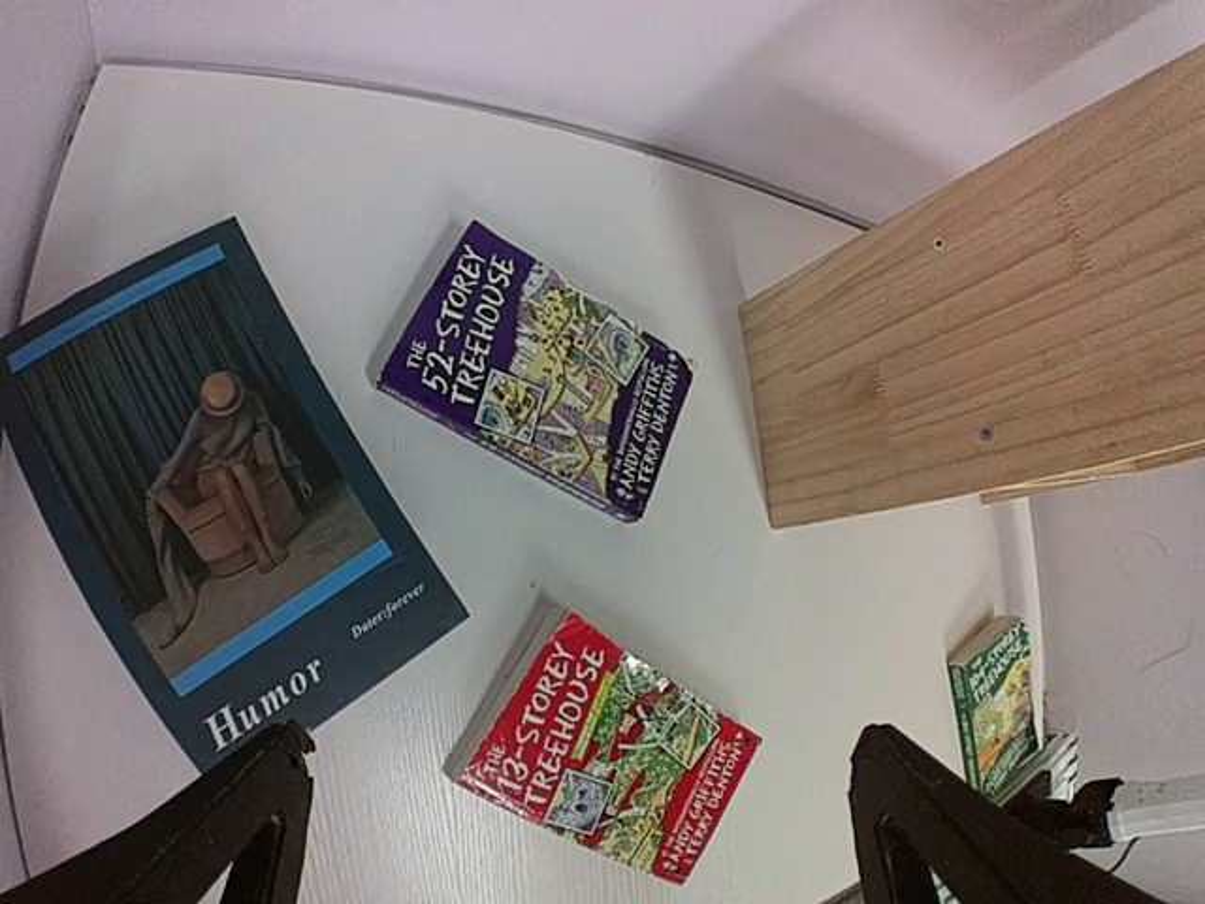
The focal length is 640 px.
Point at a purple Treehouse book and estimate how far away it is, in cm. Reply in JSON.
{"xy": [509, 356], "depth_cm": 41.3}
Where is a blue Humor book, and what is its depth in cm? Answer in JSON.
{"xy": [257, 579], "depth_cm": 29.7}
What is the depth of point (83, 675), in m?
0.27
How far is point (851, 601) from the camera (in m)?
0.55
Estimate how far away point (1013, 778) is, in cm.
61.7
